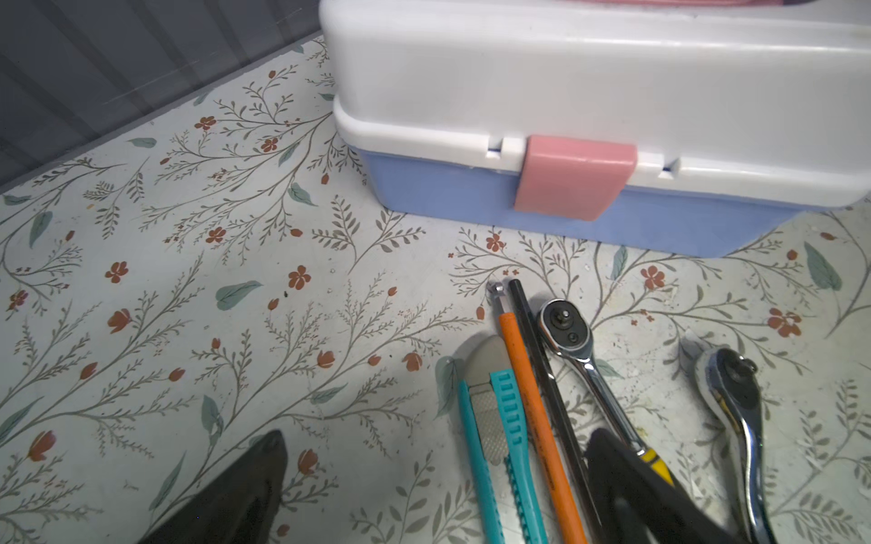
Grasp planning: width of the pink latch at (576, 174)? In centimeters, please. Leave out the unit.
4.9

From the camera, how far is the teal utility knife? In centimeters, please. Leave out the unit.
16.5

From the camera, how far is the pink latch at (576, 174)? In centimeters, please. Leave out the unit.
14.8

